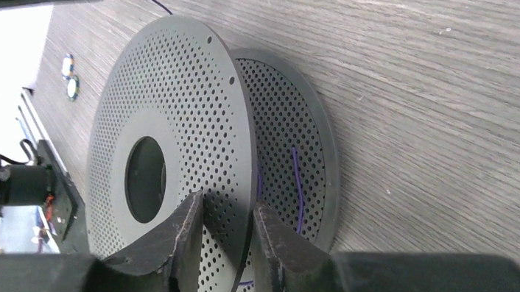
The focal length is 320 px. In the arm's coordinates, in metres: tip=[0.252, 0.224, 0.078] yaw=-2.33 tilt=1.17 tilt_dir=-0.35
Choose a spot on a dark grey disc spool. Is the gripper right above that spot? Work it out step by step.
Dark grey disc spool: at (172, 148)
Spot straight below the gripper: (227, 201)
Offset right in the image ≈ -0.035 m
Offset up in the image ≈ 0.029 m
Image right, in the arm's axes = (cos(yaw), sin(yaw)) = (cos(-2.33), sin(-2.33)) = (-0.688, -0.725)
Image up, in the arm's axes = (-sin(yaw), cos(yaw)) = (0.725, -0.688)
Move = offset right × image right + offset up × image up = -0.035 × (-0.688, -0.725) + 0.029 × (0.725, -0.688) = (0.045, 0.005) m
New position = tip + move = (0.252, 0.224) + (0.045, 0.005) = (0.297, 0.229) m
Length of the move = √(0.045² + 0.005²) = 0.045 m
Lined up (within 0.02 m)? 0.045 ≥ 0.02, so no
